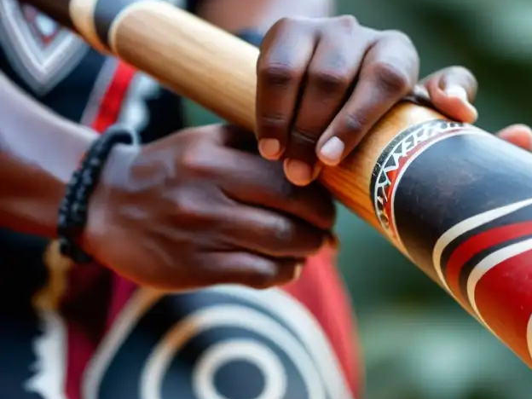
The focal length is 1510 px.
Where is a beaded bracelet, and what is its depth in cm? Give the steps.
Position in the image: (83, 192)
Endpoints: (61, 253), (112, 127)
Apparent size = √((112 − 61)² + (253 − 127)²) = 136 px
Actual size ≈ 7.0 cm
Distance = focal length × actual size / apparent size = 1510 × 7.0 / 136 = 77.7 cm
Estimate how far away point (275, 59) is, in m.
0.712
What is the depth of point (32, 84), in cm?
86.2
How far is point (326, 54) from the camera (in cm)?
72.0
